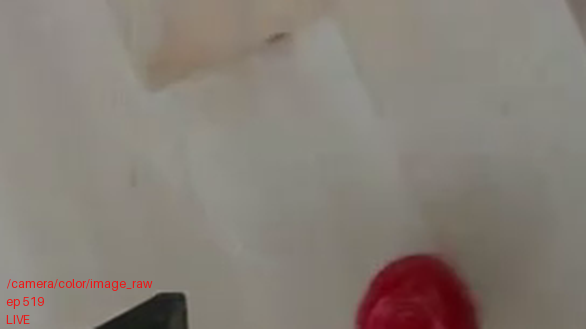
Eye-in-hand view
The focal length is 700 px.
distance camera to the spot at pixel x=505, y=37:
150 mm.
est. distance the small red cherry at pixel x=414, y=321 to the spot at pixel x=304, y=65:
60 mm.
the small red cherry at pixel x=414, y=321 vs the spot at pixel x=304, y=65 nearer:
The small red cherry at pixel x=414, y=321.
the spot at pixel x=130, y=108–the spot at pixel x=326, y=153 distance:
45 mm.
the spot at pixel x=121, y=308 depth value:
153 mm.
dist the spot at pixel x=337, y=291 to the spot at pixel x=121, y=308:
47 mm.
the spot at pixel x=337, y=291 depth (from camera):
149 mm.
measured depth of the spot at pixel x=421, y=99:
151 mm.
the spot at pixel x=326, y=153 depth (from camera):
152 mm.
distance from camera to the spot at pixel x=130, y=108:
157 mm.
